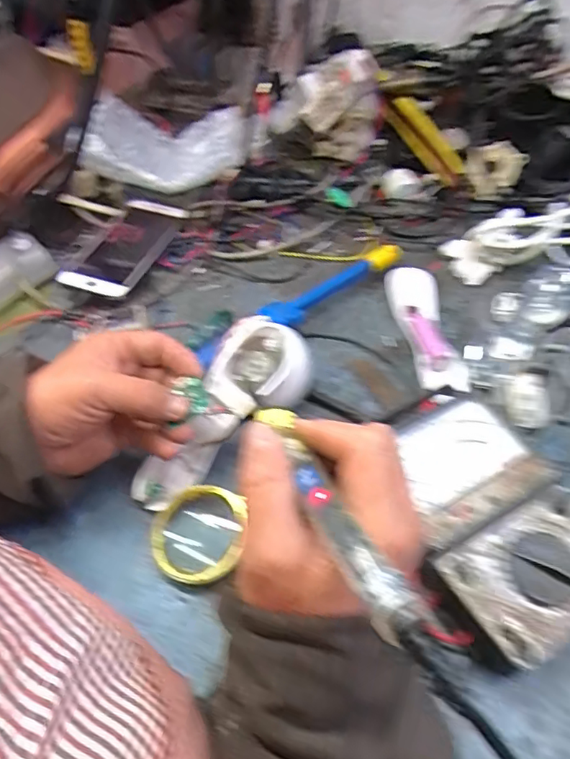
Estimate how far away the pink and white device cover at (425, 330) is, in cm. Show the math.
Opposite edges: (406, 267), (453, 390)
True span: about 12.2 cm
Span in pixels = sqrt((453 - 406)^2 + (390 - 267)^2) = 132 px
Focal length: about 560 px
Depth = focal length * true span / span in pixels = 560 * 12.2 / 132 = 51.8 cm
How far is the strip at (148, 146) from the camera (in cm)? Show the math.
Opposite edges: (84, 138), (243, 154)
True span: about 17.1 cm
Span in pixels = sqrt((243 - 84)^2 + (154 - 138)^2) = 160 px
Depth = focal length * true span / span in pixels = 560 * 17.1 / 160 = 59.9 cm
